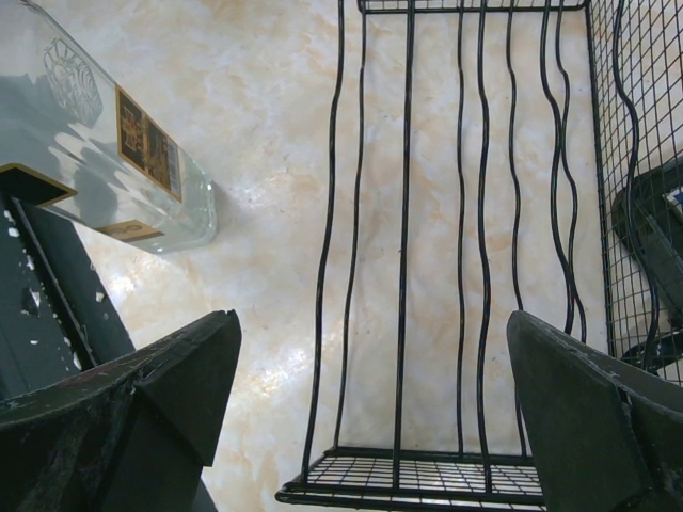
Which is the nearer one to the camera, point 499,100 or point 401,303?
point 401,303

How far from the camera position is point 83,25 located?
448 millimetres

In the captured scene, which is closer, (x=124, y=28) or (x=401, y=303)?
(x=401, y=303)

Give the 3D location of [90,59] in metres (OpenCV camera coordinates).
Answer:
(-0.123, -0.097, 0.238)

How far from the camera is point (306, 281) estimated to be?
35.8cm

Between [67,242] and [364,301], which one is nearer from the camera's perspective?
[364,301]

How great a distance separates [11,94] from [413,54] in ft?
0.965

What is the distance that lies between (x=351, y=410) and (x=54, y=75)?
0.853 ft

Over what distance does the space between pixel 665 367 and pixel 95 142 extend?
0.357 metres

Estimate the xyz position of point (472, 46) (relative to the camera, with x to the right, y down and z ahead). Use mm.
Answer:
(112, -179, 386)

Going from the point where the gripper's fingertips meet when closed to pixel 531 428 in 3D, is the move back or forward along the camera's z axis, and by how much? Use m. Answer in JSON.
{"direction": "back", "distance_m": 0.028}

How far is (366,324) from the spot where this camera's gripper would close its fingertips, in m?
0.197

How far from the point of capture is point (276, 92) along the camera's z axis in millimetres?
402

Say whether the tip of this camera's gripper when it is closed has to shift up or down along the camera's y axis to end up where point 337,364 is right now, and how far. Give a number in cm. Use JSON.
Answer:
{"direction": "down", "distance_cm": 5.8}

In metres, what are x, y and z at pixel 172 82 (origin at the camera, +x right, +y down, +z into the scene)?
(-0.148, -0.152, 0.418)

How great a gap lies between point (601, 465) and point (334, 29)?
409 millimetres

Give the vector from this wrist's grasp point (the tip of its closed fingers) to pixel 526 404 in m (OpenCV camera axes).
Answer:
(0.043, 0.020, -0.024)

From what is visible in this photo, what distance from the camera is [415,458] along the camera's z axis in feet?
1.034

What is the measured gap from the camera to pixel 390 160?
372mm

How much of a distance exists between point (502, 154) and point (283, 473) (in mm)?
291

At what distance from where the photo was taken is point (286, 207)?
1.229 ft

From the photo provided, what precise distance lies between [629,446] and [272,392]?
295 millimetres

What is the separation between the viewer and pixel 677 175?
0.285 metres

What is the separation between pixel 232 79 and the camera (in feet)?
1.348

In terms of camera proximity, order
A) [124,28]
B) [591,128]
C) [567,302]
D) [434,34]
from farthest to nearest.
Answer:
[124,28], [434,34], [591,128], [567,302]

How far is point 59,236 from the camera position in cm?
40.5

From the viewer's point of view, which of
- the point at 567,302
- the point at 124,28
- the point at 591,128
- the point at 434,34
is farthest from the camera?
the point at 124,28
